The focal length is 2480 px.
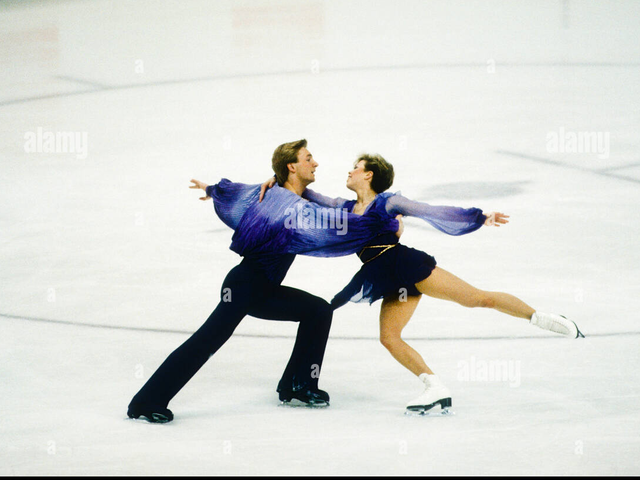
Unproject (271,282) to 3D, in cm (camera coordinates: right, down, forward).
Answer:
(-26, 22, 1294)

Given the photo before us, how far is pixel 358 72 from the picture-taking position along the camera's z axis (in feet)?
108

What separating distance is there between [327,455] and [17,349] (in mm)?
3772

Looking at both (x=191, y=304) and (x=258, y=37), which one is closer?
(x=191, y=304)

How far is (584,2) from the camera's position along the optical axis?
41.0 metres

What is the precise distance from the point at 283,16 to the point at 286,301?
27.5 metres

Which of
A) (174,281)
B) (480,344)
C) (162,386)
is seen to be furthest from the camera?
(174,281)

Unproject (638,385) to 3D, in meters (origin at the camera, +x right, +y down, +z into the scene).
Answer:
(1.73, 0.79, 13.47)

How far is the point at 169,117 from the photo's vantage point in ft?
95.0

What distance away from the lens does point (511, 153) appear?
2472 cm

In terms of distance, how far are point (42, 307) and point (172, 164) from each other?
841cm

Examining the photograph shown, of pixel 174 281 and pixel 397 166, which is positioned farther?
pixel 397 166

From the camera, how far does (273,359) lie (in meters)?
14.7

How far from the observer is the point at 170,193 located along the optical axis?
2287 cm

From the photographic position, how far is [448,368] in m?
14.2

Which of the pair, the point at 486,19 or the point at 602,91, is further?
the point at 486,19

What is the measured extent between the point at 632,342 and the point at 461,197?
22.8 feet

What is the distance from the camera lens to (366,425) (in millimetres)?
12584

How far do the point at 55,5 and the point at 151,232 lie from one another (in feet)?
74.9

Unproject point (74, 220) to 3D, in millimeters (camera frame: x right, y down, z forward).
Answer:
(-2089, -165, 21138)

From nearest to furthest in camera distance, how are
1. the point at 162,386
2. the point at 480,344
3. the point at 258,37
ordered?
the point at 162,386, the point at 480,344, the point at 258,37

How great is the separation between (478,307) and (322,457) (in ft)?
15.1

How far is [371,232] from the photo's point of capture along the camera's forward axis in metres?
12.6
